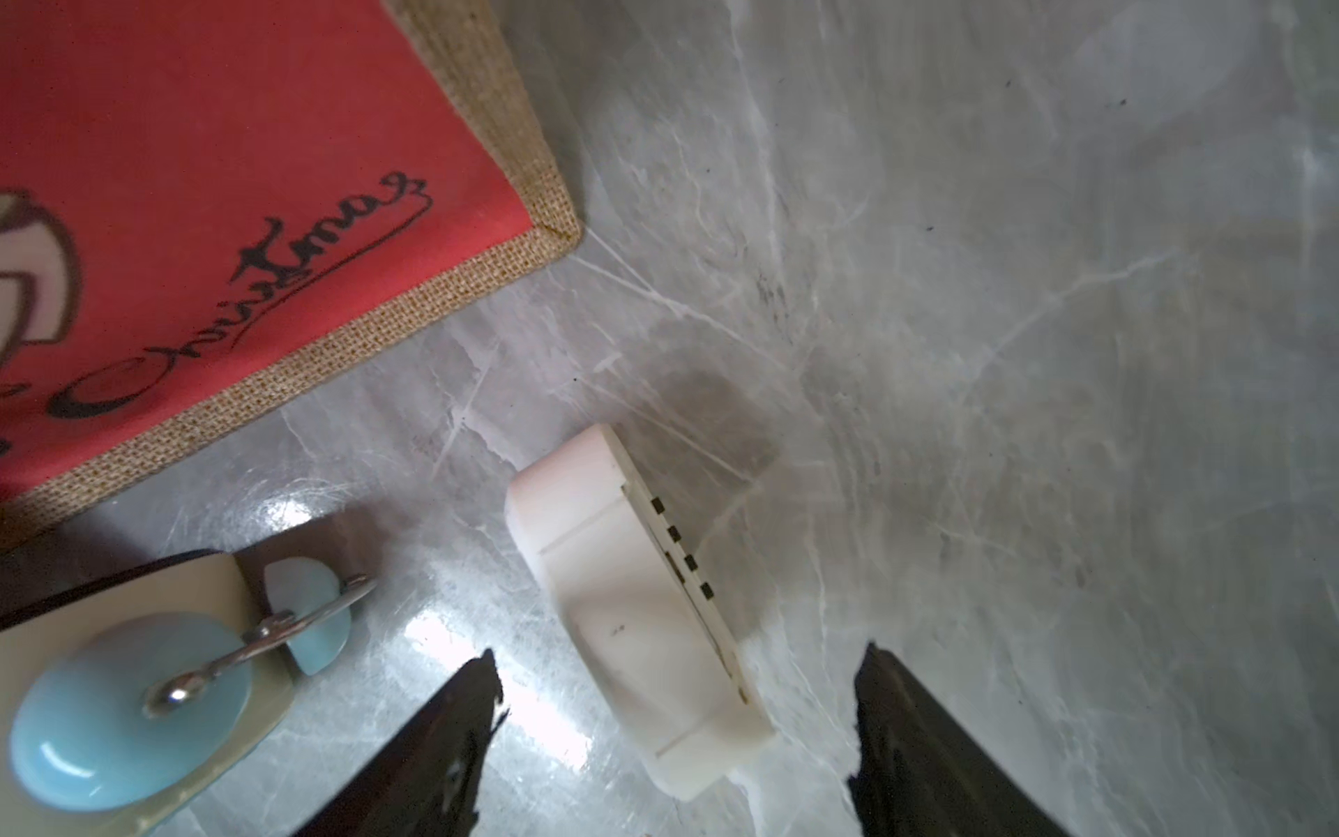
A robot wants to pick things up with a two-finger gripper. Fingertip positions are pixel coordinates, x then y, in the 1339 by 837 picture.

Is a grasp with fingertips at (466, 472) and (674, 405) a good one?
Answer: Yes

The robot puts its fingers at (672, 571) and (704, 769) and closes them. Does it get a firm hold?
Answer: No

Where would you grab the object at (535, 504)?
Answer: [[561, 633], [709, 534]]

